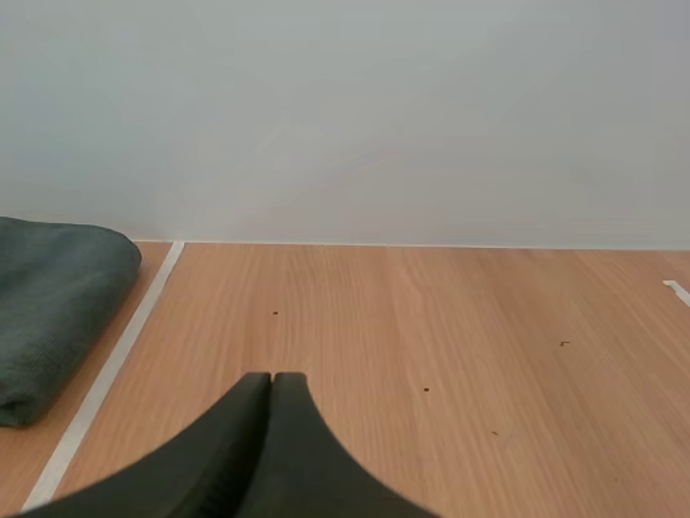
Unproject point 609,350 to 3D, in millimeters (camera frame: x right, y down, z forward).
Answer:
(189, 66, 366)

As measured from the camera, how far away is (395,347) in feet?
1.18

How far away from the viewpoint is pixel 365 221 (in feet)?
1.59

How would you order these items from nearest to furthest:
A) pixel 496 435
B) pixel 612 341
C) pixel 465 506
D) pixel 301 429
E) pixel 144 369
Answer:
pixel 301 429
pixel 465 506
pixel 496 435
pixel 144 369
pixel 612 341

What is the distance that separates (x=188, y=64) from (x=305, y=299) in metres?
0.21

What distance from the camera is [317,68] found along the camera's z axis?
0.41 m

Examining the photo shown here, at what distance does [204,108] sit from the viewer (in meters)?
0.43

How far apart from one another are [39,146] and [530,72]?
427 mm

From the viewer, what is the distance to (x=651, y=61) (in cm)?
41.8

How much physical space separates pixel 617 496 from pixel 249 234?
0.36 meters

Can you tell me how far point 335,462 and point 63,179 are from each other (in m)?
0.47

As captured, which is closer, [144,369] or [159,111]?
[144,369]

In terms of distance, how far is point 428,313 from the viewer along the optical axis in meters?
0.40

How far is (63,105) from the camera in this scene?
423 millimetres

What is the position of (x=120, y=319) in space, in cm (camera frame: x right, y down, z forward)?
(-17.1, 4.6, 37.8)

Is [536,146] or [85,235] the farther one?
[536,146]

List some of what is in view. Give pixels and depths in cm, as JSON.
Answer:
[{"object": "white tape strip", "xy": [105, 382], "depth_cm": 31.8}, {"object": "towel", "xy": [0, 309], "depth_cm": 33.3}]

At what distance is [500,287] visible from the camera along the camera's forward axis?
436 mm
